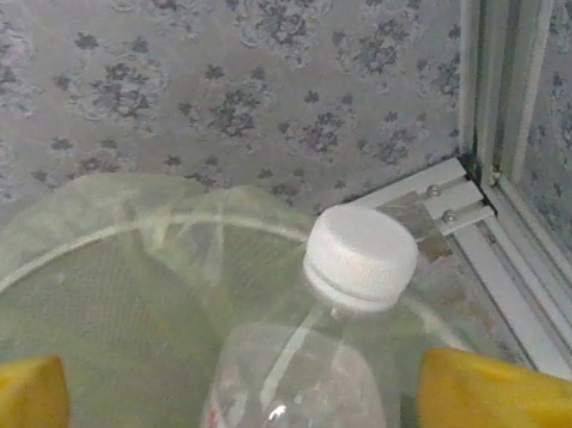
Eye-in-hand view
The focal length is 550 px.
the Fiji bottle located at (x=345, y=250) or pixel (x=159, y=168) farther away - Not in view.
pixel (x=254, y=156) observed depth - 45 centimetres.
white-capped bottle (x, y) - (x=306, y=383)
